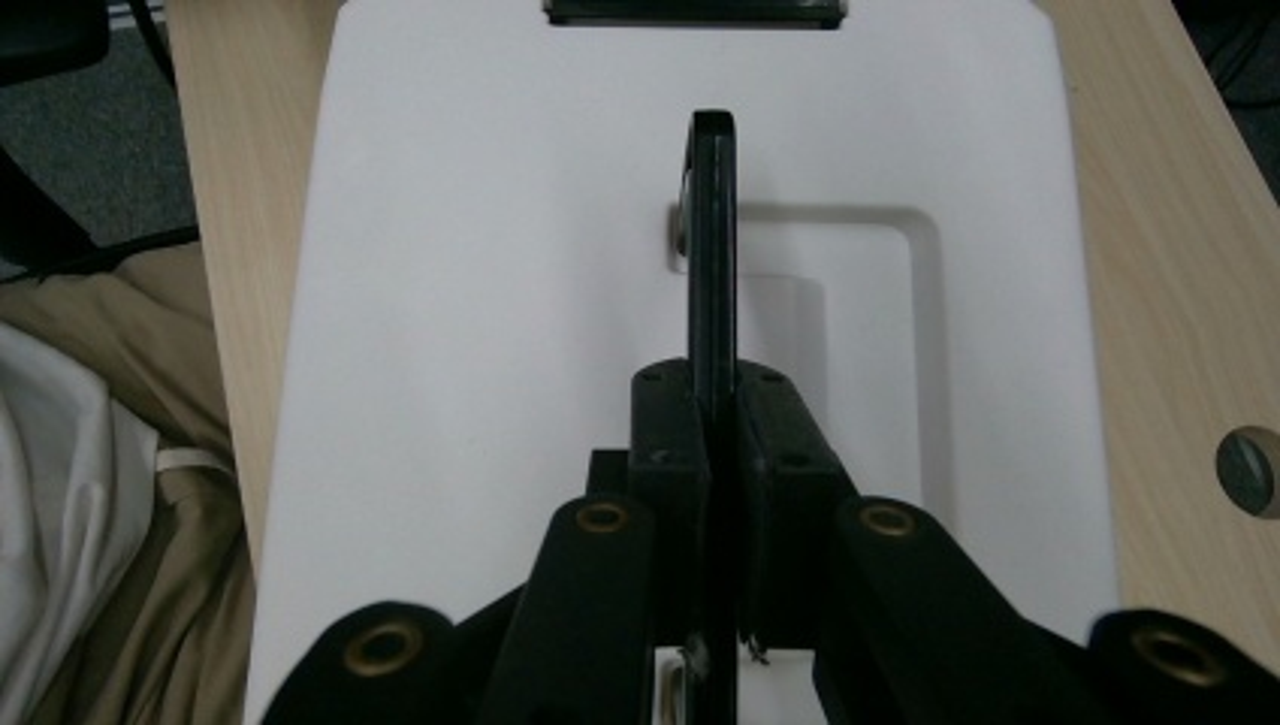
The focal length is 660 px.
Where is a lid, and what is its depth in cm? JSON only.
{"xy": [484, 303], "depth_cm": 12.5}
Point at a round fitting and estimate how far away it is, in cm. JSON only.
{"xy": [1248, 466], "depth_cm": 35.7}
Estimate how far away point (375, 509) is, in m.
0.116
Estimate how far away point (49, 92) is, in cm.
107.8
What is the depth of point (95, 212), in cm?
104.5
